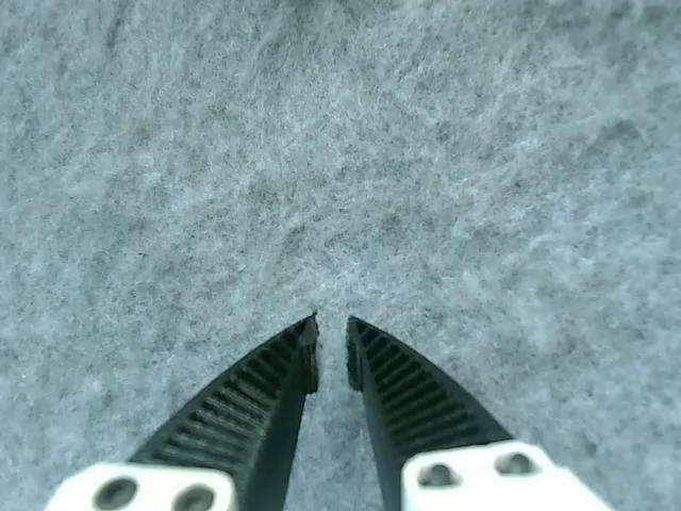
### Find the depth of the point at <550, 89>. Report lengths in mm.
124 mm

### What depth does the camera see the point at <179, 73> at, in mm?
155 mm

### Of the point at <271, 46> and the point at <677, 353>, which has the smaller depth?
the point at <677, 353>

### Tell me how far it is between the point at <347, 424> and the point at <271, 46>. Report lengths in mm.
114 mm

### what depth is the point at <280, 192> at
Report lengths in mm.
144 mm

### Find the depth of the point at <270, 82>. Report lengths in mm.
146 mm

